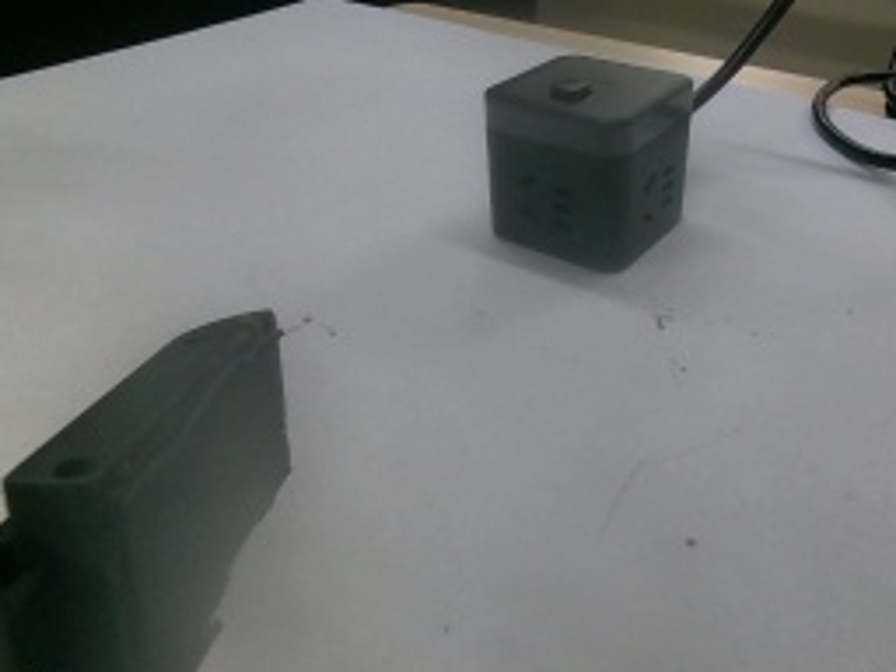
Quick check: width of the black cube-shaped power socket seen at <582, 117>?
Roughly 2.8 inches.

